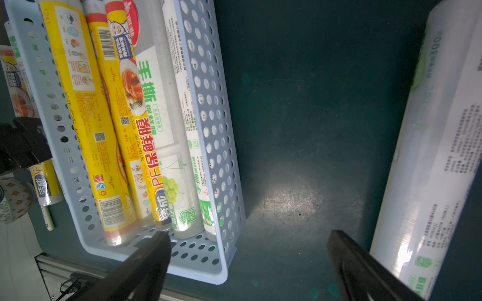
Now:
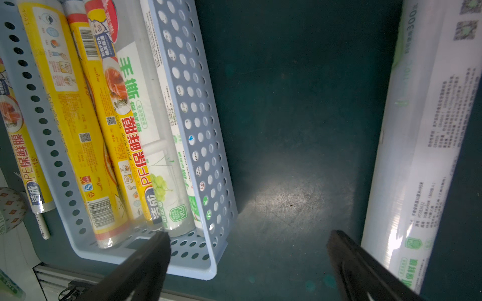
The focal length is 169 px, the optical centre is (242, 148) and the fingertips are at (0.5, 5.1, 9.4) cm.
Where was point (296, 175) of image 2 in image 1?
[306, 185]
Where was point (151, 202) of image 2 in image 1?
[161, 203]
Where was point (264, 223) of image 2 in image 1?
[271, 229]
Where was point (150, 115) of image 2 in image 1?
[166, 119]
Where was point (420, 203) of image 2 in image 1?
[432, 224]
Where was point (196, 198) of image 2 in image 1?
[212, 205]
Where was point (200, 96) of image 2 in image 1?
[217, 104]
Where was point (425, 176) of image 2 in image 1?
[439, 198]
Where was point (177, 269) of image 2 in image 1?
[186, 271]
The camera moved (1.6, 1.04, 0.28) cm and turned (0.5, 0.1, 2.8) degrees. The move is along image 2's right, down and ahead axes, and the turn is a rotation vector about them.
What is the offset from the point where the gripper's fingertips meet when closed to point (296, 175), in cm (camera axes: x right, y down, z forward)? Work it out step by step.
Match in image 1: (306, 185)
Lens distortion: small
With the camera's turn undone = (306, 185) rotated by (-0.5, -0.1, -2.8) degrees = (308, 183)
Disparity in x = 308 - 296 = 12 px
Pixels from centre = 308 - 242 = 66 px
Depth = (focal length * move right - pixels from centre * move ahead) / disparity = (169 * 1.6 - 66 * 0.28) / 12 = (270.4 - 18.48) / 12 = 251.92 / 12 = 21.0 cm
Right of the camera ~ 6.7 cm
Down from the camera ~ 3.2 cm
From the fingertips = (right, down, depth) - fingertips = (6.7, 3.2, 21.0) - (0.5, 5.1, 9.4) = (6.2, -1.9, 11.6) cm
Would the fingertips close on that exact spot? no
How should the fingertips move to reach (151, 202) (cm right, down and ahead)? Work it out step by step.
Match in image 1: (161, 203)
Lens distortion: small
With the camera's turn undone = (161, 203) rotated by (-0.5, -0.1, -2.8) degrees = (163, 209)
Disparity in x = 163 - 151 = 12 px
Pixels from centre = 163 - 242 = -79 px
Depth = (focal length * move right - pixels from centre * move ahead) / disparity = (169 * 1.6 - (-79) * 0.28) / 12 = (270.4 - (-22.12)) / 12 = 292.52 / 12 = 24.4 cm
Right of the camera ~ -13.2 cm
Down from the camera ~ 7.3 cm
From the fingertips = (right, down, depth) - fingertips = (-13.2, 7.3, 24.4) - (0.5, 5.1, 9.4) = (-13.7, 2.2, 15.0) cm
Would the fingertips close on that exact spot? no
